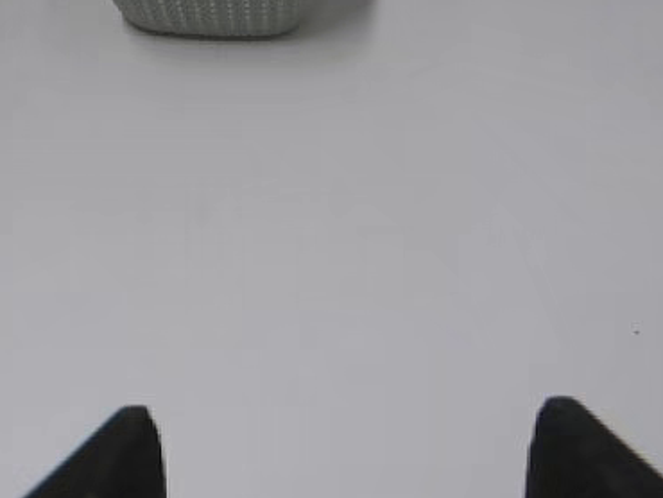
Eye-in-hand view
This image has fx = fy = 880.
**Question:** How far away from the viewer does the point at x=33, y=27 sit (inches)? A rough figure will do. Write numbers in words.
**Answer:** Twenty-one inches

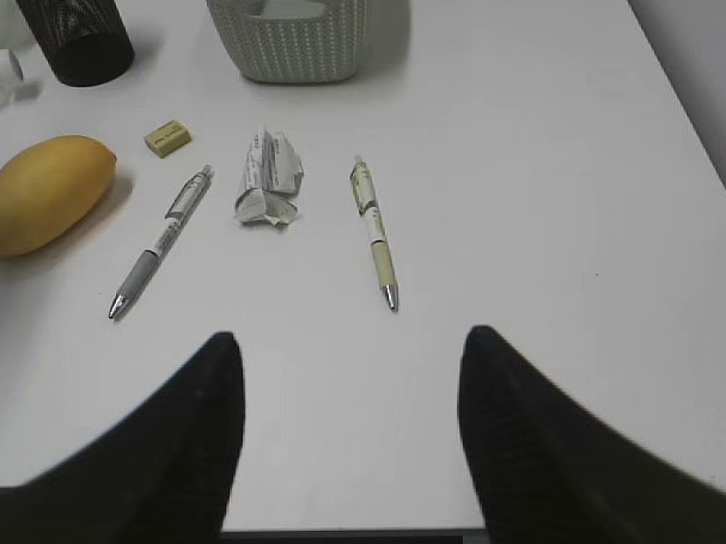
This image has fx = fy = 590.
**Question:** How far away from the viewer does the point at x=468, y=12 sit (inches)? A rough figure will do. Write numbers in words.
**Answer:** Twenty-three inches

